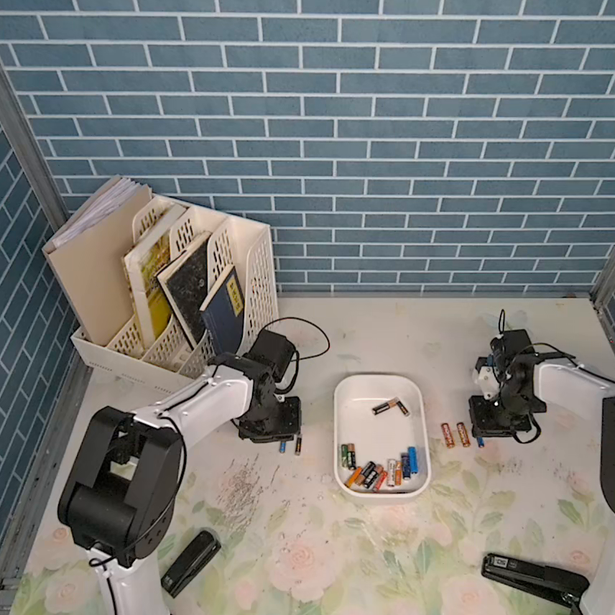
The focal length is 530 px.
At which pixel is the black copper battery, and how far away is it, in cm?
(381, 407), 102.8 cm
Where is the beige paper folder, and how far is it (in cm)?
(87, 251), 90.6 cm
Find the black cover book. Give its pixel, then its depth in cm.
(184, 282), 99.3 cm
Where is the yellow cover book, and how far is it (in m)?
(151, 305), 0.996 m
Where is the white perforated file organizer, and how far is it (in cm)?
(200, 278), 101.8 cm
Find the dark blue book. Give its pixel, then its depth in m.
(225, 310), 1.055 m
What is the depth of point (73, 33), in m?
0.834
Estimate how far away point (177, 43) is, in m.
0.846
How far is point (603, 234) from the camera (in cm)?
114.4
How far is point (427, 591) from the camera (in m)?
0.825
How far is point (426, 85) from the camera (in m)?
0.898
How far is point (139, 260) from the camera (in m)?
0.918
